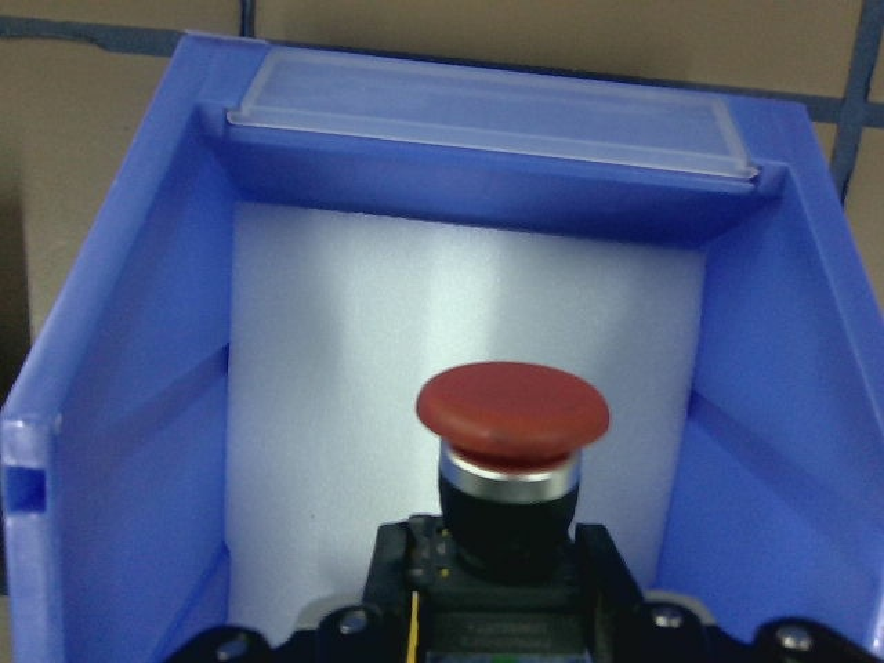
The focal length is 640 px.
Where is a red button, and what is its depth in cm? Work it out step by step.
Location: (511, 415)
Opposite edges: (419, 416), (608, 416)
Size in the image = 608 - 419 = 189 px
Real size ≈ 4.0 cm
Distance from the camera = focal length × real size / size in the image = 640 × 4.0 / 189 = 13.5 cm
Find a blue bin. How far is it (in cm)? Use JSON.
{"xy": [115, 413], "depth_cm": 15.9}
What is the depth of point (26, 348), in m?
0.269
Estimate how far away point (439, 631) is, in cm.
12.6
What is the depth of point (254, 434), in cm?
24.5
